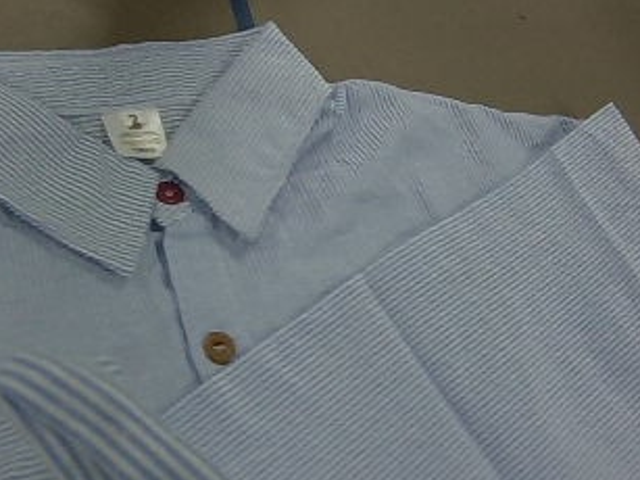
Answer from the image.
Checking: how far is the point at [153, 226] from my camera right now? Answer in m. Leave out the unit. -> 0.388
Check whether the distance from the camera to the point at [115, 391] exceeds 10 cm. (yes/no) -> Yes
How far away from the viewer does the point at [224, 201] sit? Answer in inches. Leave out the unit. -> 15.7
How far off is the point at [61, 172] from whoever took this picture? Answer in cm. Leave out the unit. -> 37.9
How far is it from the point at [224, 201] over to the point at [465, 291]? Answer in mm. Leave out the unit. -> 117
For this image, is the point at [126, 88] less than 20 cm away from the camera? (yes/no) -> No
